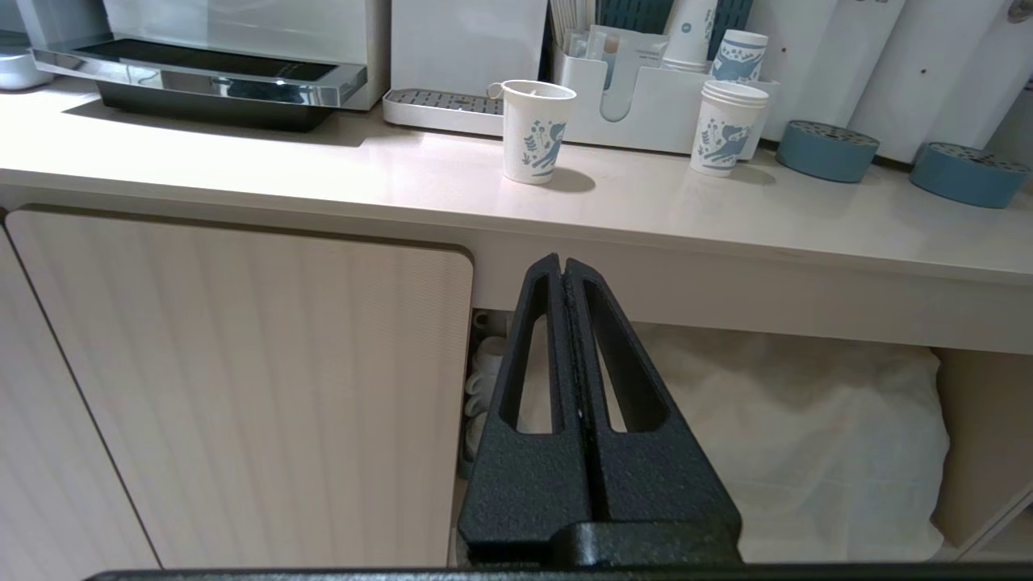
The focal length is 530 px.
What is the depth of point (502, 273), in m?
0.516
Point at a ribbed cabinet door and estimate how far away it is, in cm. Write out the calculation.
Position in the image: (241, 386)
Opposite edges: (80, 385), (458, 419)
Apparent size = √((458 − 80)² + (419 − 385)²) = 380 px
True size ≈ 40.4 cm
Depth = focal length × true size / apparent size = 530 × 40.4 / 380 = 56.3 cm
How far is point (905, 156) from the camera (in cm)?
78.1
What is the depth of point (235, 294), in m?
0.500
